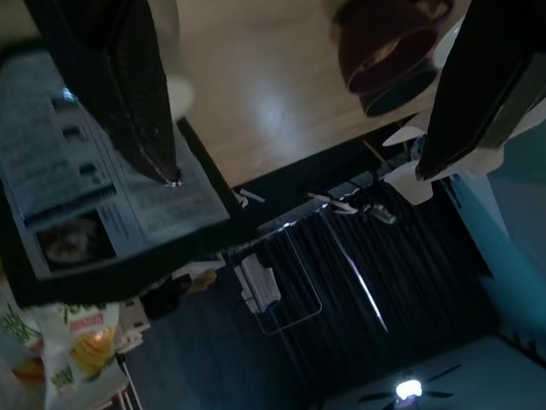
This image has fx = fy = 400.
extra depth of the dark pouch at x=91, y=199 over pixel x=434, y=170: 85 millimeters
distance from camera to pixel x=68, y=132: 193 millimeters
Euclidean distance pixel x=68, y=132 to the dark pouch at x=91, y=199: 36 millimeters
pixel x=142, y=211 distance from pixel x=496, y=124: 157 millimeters
camera range to pixel x=320, y=34: 411 millimeters
